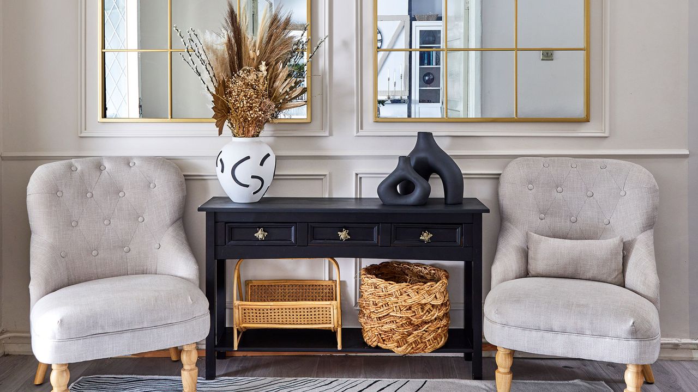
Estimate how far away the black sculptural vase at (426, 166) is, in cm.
220.3
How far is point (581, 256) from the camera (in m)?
2.100
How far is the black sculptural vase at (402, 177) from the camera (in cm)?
216.6
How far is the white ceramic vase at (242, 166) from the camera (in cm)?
217.8
